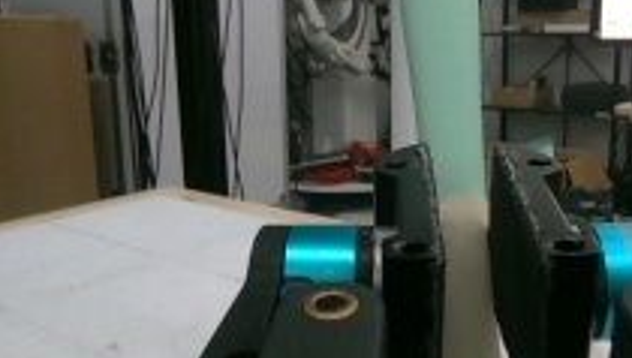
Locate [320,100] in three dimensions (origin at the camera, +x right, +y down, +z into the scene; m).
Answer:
(0.033, -0.381, 3.212)

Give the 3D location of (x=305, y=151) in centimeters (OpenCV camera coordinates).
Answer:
(-3.9, -13.1, 318.0)

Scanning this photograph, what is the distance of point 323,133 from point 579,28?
1305 millimetres

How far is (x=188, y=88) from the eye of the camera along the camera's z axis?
154.9 cm

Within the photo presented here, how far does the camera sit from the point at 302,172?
3.104m

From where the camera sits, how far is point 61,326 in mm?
433

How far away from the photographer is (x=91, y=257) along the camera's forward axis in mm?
560

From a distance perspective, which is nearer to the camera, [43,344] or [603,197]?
[43,344]

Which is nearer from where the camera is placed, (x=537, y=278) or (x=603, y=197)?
(x=537, y=278)

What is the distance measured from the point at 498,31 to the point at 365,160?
36.67 inches

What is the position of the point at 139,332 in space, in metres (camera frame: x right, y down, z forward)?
(-0.106, 0.094, 0.418)

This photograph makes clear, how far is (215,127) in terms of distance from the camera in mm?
1572

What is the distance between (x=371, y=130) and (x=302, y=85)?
0.645 m

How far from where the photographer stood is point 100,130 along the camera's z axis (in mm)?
2215

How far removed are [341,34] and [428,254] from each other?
9.837 ft

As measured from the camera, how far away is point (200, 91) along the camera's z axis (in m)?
1.544

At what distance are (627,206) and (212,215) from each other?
95.51 inches

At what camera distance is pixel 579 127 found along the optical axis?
10.141 ft

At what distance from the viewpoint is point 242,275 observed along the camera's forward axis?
505mm

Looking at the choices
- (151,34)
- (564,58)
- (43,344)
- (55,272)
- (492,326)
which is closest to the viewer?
(492,326)

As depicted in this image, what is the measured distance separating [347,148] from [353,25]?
0.605 metres

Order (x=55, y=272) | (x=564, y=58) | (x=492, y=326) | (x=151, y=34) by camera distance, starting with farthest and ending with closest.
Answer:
(x=564, y=58), (x=151, y=34), (x=55, y=272), (x=492, y=326)

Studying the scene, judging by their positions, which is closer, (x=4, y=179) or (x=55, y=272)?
(x=55, y=272)
